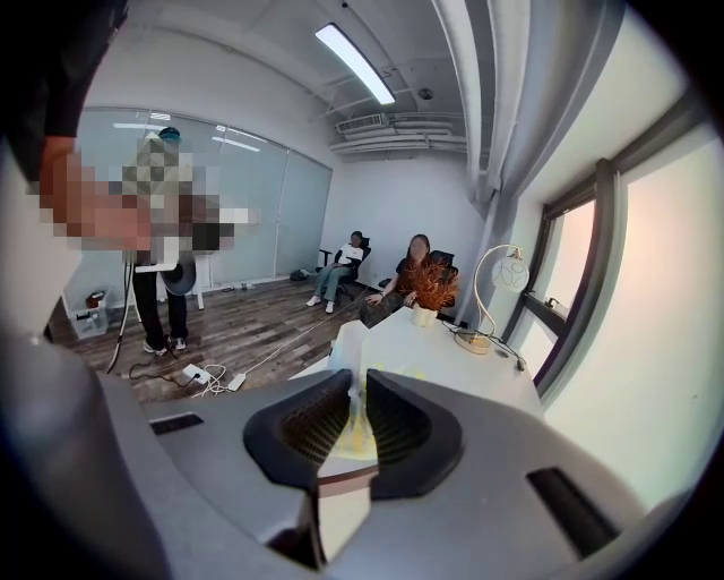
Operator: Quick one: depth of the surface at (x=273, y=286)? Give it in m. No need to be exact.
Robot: About 2.8 m
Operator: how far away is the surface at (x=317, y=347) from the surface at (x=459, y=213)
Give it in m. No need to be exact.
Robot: About 2.7 m
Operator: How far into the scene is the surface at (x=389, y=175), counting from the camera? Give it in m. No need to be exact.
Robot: About 2.8 m
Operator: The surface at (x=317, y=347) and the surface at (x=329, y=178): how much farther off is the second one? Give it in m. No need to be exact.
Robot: About 1.7 m
